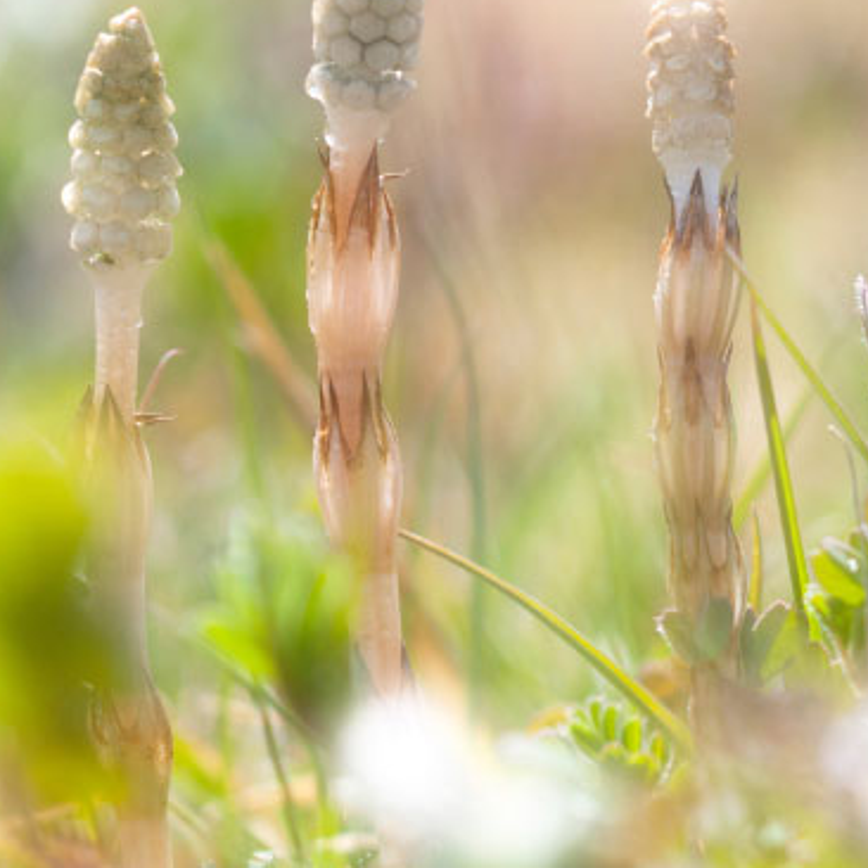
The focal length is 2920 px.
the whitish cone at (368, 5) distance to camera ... 27.7 centimetres
